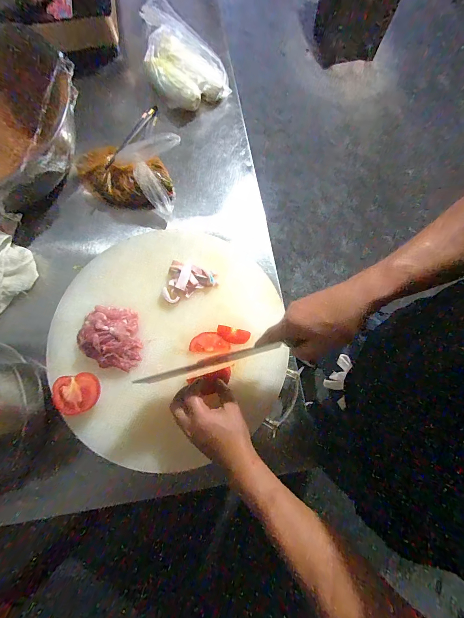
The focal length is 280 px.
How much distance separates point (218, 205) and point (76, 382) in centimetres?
44.0

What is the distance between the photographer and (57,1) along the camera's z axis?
2.007 feet

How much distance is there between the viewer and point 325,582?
27.3cm

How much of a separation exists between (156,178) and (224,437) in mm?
501

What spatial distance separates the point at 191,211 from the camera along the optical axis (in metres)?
0.603

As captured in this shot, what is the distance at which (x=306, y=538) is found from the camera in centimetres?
30.5

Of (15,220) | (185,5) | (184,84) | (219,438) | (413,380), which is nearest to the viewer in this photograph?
(219,438)

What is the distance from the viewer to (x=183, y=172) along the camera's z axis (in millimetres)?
619

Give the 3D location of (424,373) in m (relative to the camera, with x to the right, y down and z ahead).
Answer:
(0.283, 0.094, 0.418)

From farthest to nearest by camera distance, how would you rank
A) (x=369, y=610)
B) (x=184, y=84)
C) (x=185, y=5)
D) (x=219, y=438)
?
(x=185, y=5)
(x=184, y=84)
(x=219, y=438)
(x=369, y=610)

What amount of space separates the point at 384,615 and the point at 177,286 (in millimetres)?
457

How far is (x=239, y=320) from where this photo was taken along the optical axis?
20.26 inches

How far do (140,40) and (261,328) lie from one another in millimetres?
805

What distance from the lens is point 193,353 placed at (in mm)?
493

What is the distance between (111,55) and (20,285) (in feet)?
2.021

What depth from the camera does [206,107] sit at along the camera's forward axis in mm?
666

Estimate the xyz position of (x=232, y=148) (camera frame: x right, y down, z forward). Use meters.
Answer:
(0.000, -0.365, 0.646)

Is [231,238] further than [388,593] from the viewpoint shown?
Yes

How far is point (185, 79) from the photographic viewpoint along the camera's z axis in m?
0.623

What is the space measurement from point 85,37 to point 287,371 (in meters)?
0.879

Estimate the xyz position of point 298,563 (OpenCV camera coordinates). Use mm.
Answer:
(67, 258, 288)

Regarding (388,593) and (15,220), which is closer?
(388,593)

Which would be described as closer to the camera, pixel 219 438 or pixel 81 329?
pixel 219 438
